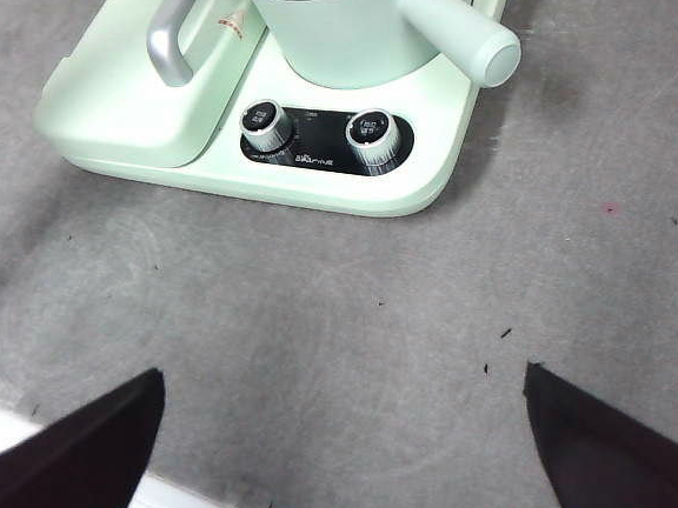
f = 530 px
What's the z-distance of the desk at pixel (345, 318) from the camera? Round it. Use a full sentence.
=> The scene depth at the desk at pixel (345, 318) is 37 cm.
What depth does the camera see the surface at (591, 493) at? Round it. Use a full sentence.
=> The camera sees the surface at (591, 493) at a depth of 9 cm.
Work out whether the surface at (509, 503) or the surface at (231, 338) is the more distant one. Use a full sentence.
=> In terms of distance to the camera, between the surface at (509, 503) and the surface at (231, 338) the larger belongs to the surface at (231, 338).
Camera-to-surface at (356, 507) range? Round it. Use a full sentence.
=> The camera is separated from the surface at (356, 507) by 32 cm.
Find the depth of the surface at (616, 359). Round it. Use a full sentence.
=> The surface at (616, 359) sits 31 cm from the camera.
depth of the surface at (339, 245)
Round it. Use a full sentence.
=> The camera sees the surface at (339, 245) at a depth of 40 cm.
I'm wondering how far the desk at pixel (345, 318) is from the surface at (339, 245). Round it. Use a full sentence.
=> A string stretched from the surface at (339, 245) to the desk at pixel (345, 318) would measure 6 cm.
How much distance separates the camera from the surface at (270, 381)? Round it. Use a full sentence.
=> From the viewpoint of this photo, the surface at (270, 381) is 37 cm away.
